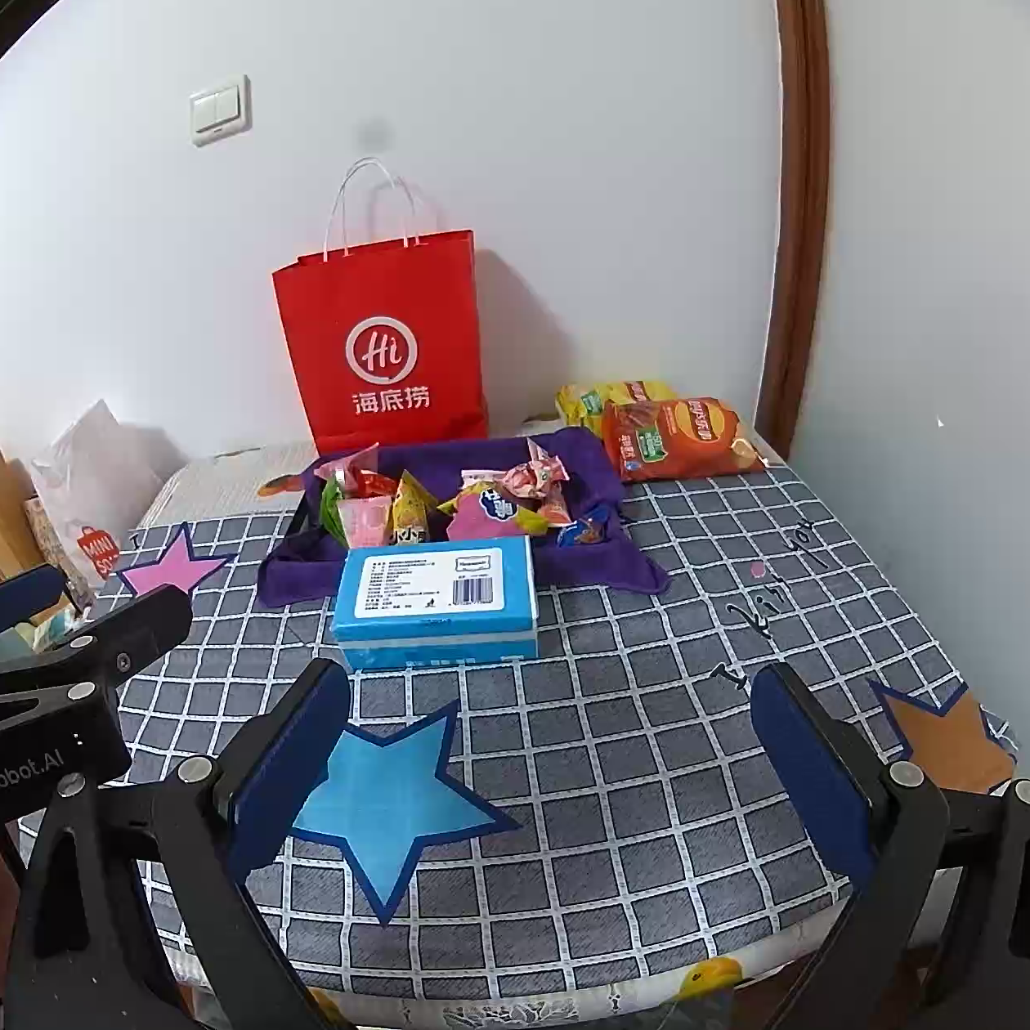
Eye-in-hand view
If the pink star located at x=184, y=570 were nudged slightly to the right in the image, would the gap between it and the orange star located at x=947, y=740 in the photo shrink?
yes
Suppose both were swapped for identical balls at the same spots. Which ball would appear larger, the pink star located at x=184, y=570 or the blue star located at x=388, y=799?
the blue star
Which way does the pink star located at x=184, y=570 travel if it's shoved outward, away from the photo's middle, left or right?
left
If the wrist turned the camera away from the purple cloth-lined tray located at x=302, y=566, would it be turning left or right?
right
